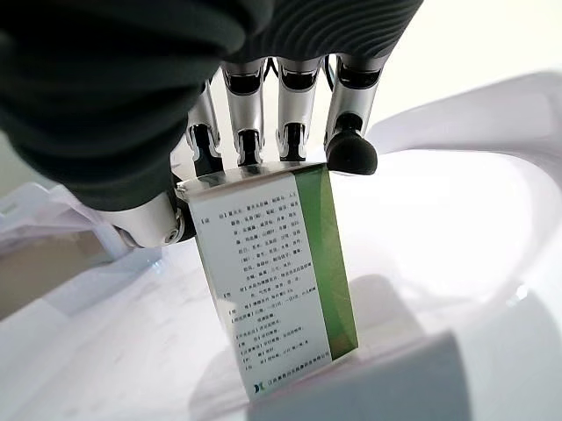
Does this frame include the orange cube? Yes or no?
no
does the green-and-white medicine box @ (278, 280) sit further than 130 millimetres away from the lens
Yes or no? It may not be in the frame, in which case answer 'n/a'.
no
